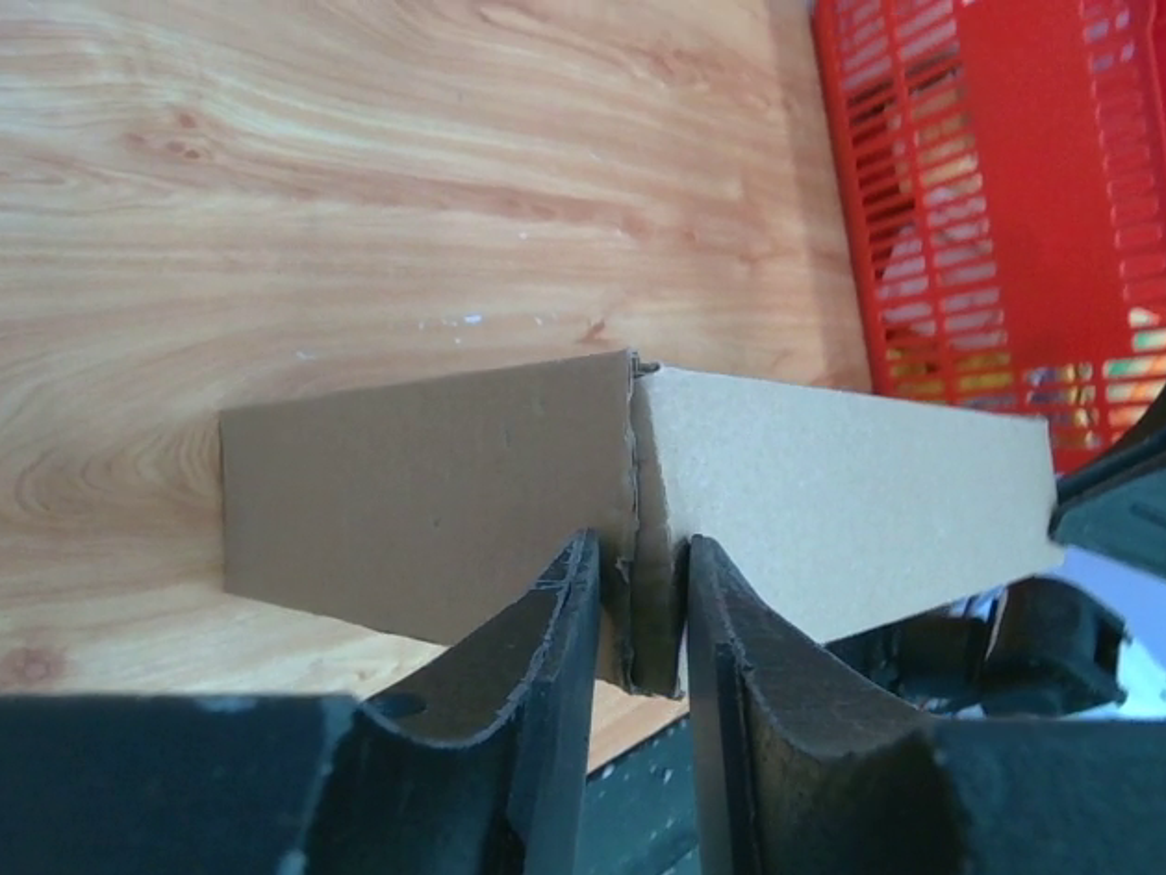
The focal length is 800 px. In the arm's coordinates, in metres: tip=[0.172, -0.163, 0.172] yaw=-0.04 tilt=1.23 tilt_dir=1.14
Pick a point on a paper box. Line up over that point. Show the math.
Paper box: pixel (412, 490)
Going straight down, the gripper lands at: (632, 546)
Gap right in the picture ≈ -0.007 m
Gap up in the picture ≈ 0.015 m
Picture right, in the arm's axes = (cos(yaw), sin(yaw)) = (cos(-0.04), sin(-0.04)) = (0.999, -0.040)
Picture up, in the arm's axes = (-sin(yaw), cos(yaw)) = (0.040, 0.999)
Move = gap right × picture right + gap up × picture up = -0.007 × (0.999, -0.040) + 0.015 × (0.040, 0.999) = (-0.006, 0.015) m
New position = tip + move = (0.172, -0.163) + (-0.006, 0.015) = (0.166, -0.148) m
Distance to move = √((-0.006)² + 0.015²) = 0.016 m
Lined up before moving (within 0.02 m)? 0.016 < 0.02, so yes
